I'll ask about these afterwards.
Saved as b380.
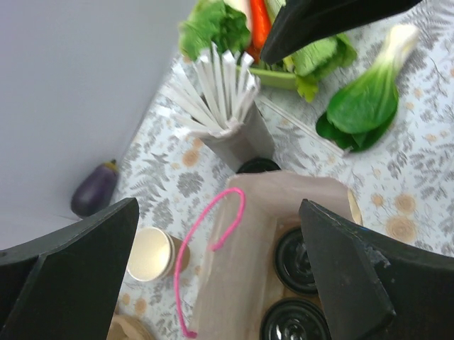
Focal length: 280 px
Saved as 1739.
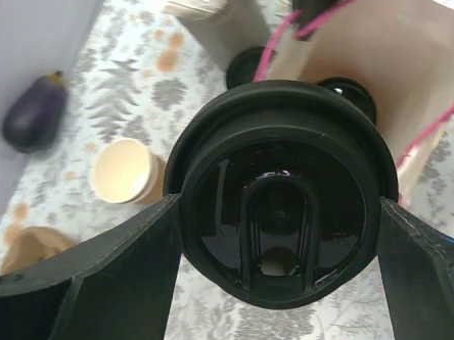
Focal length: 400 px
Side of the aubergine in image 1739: left.
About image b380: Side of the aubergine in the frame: left.
